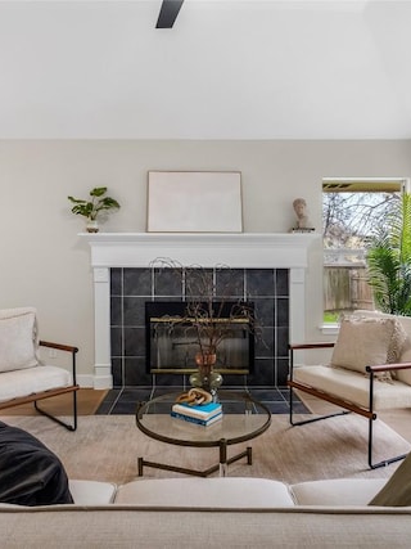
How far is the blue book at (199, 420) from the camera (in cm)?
228.2
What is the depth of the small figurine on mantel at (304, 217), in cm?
410.9
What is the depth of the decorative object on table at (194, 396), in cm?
237.1
